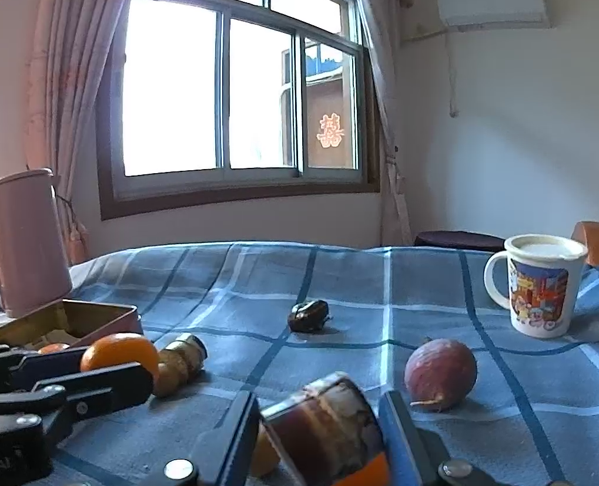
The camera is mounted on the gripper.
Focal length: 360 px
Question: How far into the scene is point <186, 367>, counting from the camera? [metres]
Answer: Its depth is about 0.262 metres.

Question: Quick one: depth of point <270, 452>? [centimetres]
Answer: It's about 16.2 centimetres away.

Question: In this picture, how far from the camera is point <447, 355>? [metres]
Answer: The camera is 0.207 metres from point <447, 355>.

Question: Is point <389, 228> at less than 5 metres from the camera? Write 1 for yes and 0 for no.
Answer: 1

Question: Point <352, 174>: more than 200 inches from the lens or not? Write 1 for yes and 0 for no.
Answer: 0

